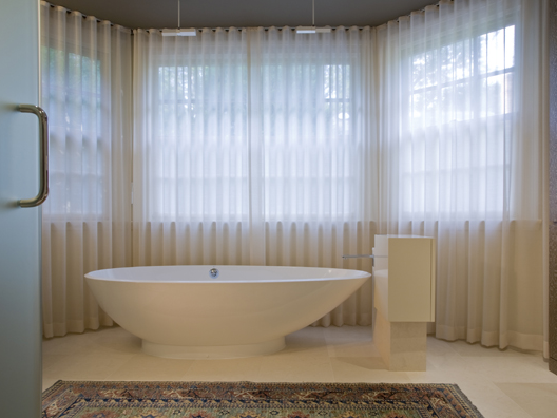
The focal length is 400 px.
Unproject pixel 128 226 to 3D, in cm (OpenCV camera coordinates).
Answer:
(-136, 16, 365)

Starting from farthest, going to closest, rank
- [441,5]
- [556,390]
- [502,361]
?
[441,5] > [502,361] > [556,390]

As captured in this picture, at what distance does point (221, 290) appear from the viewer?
253 cm

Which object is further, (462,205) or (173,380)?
(462,205)

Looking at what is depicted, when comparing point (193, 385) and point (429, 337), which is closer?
point (193, 385)

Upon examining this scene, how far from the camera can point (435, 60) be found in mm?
3204

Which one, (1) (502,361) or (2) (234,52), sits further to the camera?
(2) (234,52)

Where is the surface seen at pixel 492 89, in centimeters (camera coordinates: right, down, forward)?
(157, -88, 292)

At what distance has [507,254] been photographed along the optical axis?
2.86m

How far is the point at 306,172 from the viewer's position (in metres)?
3.58

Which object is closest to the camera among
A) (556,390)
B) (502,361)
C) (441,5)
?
(556,390)

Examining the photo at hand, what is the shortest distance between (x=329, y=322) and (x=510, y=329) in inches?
54.9

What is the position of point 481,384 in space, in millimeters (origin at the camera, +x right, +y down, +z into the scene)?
(1168, 1010, 2285)

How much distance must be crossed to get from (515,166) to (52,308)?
3.71m

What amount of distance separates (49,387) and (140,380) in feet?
1.58

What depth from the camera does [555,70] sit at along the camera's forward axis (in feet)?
7.71

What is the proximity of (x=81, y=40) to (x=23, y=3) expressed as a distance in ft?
8.96

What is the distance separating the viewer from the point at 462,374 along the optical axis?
96.2 inches

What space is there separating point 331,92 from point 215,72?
3.45ft

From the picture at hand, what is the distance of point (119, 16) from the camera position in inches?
134

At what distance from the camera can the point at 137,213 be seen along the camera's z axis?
143 inches

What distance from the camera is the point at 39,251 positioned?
3.57ft

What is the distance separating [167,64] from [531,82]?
293 centimetres
